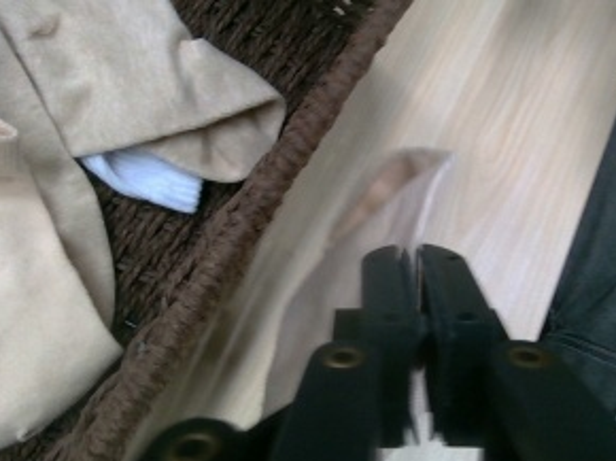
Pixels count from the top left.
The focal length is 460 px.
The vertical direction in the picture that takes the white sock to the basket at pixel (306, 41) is up.
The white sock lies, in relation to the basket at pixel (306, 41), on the left side of it in the image.
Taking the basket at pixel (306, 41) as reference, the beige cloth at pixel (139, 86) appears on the left side in the photo.
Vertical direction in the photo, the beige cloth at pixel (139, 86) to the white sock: down.
